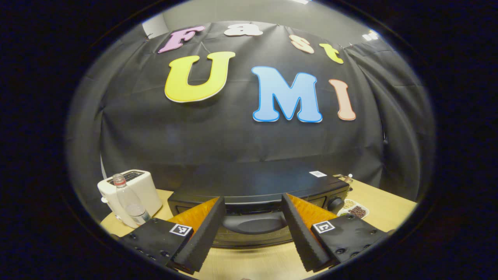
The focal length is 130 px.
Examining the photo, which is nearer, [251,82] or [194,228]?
[194,228]

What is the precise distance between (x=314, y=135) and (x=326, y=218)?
53.3cm

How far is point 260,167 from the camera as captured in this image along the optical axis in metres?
0.359

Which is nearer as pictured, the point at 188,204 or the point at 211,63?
the point at 188,204

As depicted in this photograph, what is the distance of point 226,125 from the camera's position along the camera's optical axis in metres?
0.502

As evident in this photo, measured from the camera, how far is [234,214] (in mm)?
164

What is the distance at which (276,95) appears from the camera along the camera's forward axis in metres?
0.515

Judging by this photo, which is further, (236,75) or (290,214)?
(236,75)

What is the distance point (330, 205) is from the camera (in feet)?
0.603

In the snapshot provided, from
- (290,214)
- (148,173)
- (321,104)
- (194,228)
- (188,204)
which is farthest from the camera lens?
(321,104)

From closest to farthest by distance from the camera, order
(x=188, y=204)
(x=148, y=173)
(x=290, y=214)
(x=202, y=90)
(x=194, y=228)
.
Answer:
(x=194, y=228), (x=290, y=214), (x=188, y=204), (x=148, y=173), (x=202, y=90)

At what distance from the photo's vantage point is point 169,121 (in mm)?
468

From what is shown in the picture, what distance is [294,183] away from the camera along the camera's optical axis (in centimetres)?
22.8

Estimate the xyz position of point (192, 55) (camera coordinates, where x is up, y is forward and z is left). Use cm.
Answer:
(55.9, 47.5, 31.7)

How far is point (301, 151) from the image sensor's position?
0.528 meters

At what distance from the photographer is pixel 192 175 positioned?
28.0 centimetres

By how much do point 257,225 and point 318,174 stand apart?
0.208 meters

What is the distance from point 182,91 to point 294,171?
575 millimetres

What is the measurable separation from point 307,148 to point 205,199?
0.499 m

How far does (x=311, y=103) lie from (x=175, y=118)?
64.4 centimetres

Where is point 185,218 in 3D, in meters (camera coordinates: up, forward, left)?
(-0.080, 0.083, 0.058)

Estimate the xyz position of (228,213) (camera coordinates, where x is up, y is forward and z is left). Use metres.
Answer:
(-0.125, 0.164, 0.032)

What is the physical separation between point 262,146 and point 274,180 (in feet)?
0.905
